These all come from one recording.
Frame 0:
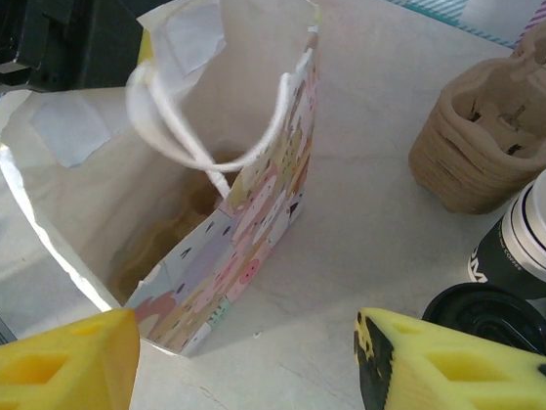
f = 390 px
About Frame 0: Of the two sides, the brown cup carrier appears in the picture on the right.
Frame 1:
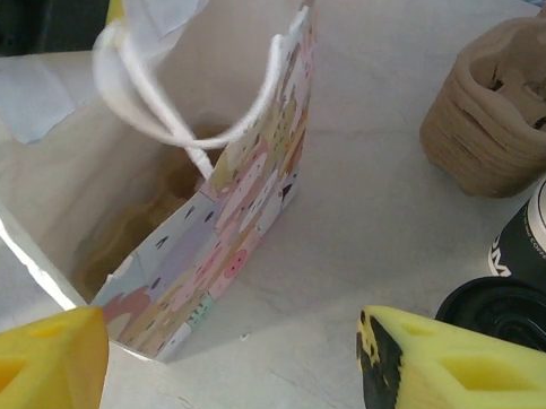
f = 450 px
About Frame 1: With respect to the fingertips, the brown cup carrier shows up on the right side of the frame.
